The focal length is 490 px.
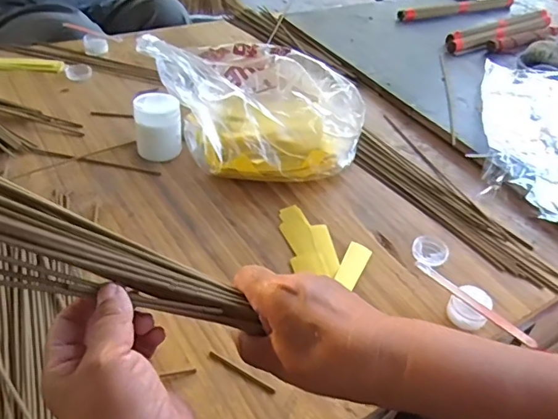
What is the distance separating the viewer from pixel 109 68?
779mm

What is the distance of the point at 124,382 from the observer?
0.236 m

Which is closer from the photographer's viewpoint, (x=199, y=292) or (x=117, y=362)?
(x=117, y=362)

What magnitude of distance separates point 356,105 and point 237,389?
35.5cm

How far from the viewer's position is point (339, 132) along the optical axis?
0.560 m

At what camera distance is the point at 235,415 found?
37.8 centimetres

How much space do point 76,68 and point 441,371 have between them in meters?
0.700

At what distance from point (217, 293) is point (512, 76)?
667 mm

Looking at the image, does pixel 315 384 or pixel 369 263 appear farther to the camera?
pixel 369 263

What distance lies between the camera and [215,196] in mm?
567

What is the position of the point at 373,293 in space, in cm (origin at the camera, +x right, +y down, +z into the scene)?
(9.2, 8.3, 48.0)

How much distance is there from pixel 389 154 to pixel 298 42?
0.338 m

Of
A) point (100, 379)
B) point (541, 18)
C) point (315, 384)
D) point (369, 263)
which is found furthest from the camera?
point (541, 18)

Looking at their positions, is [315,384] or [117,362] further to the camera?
[315,384]

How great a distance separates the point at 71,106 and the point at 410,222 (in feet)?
1.578

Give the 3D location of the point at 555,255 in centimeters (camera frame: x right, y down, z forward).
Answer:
(30.6, 5.1, 54.1)

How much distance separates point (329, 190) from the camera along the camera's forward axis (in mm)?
594

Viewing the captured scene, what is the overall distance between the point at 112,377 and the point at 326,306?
0.121 meters

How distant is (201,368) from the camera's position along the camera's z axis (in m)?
0.404

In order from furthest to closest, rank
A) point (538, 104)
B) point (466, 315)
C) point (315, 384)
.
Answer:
point (538, 104), point (466, 315), point (315, 384)

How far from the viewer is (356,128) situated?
574 millimetres

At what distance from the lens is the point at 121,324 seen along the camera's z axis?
258 millimetres

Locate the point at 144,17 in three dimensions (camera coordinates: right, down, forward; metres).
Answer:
(-0.269, -0.385, 0.981)
